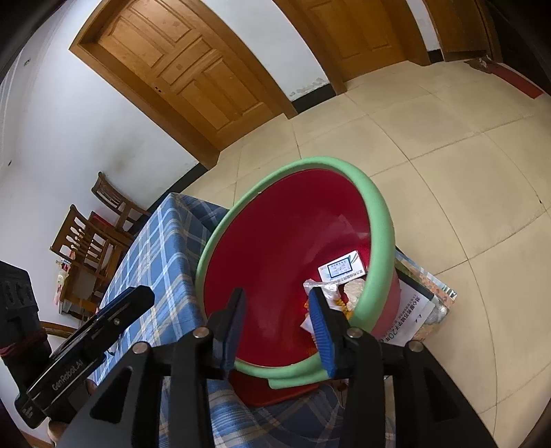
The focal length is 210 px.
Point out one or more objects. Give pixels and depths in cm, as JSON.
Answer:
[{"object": "basin", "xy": [276, 234], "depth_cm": 34.5}]

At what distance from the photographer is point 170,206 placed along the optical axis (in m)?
0.395

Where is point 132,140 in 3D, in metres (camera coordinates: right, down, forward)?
(-1.344, -0.931, 1.486)

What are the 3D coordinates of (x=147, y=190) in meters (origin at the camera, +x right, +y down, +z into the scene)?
(-1.436, -0.547, 2.006)

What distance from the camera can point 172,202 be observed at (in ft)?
1.332

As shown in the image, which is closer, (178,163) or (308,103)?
(308,103)

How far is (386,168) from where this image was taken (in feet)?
2.613

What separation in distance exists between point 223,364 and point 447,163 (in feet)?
3.249

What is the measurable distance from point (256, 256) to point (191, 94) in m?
1.828

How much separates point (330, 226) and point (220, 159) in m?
1.796

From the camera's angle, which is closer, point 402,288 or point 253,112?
point 402,288

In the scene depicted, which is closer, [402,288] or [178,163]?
[402,288]

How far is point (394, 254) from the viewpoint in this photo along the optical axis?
0.439 ft

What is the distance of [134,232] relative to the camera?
8.038 ft

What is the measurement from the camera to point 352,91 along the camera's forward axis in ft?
4.081

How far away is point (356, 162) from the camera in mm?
910

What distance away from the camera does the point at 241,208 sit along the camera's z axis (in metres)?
0.303

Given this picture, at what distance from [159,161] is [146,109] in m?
0.582
